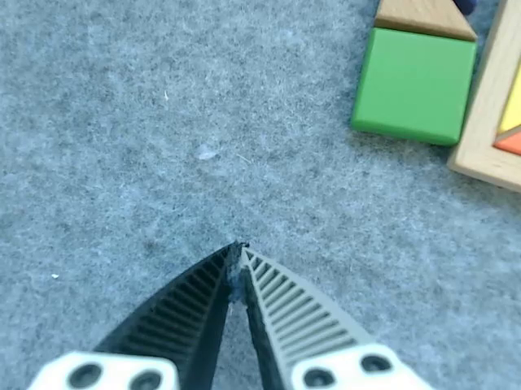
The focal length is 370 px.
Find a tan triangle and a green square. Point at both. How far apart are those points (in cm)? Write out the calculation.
Tan triangle: pixel (438, 18), depth ≈ 12.3 cm
Green square: pixel (417, 75), depth ≈ 12.2 cm
Gap in the image plane ≈ 2.1 cm
Depth gap = 12.3 − 12.2 = 0.1 cm
Total distance = √(gap in the image plane² + depth gap²) = √(2.1² + 0.1²) = 2.1 cm
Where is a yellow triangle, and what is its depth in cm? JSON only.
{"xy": [509, 115], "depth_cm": 11.6}
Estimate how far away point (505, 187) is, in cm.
12.0
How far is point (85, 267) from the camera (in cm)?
13.8
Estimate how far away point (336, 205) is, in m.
0.130
